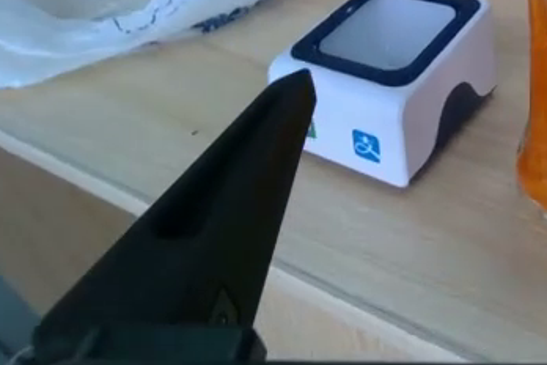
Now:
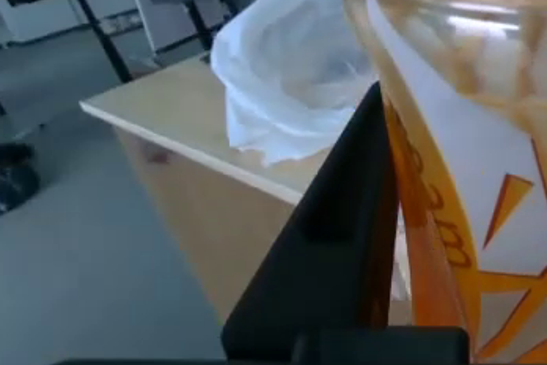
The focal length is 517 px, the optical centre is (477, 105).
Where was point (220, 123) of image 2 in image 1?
out of view
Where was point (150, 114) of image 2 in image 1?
out of view
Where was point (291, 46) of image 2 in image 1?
out of view
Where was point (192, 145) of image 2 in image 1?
out of view
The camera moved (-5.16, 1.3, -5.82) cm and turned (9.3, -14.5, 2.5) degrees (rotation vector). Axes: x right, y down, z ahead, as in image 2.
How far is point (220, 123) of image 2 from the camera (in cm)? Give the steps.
Match in image 1: out of view, so can't triangulate
Estimated depth ≈ 64.2 cm
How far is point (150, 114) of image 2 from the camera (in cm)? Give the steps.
Match in image 1: out of view, so can't triangulate
Estimated depth ≈ 75.2 cm
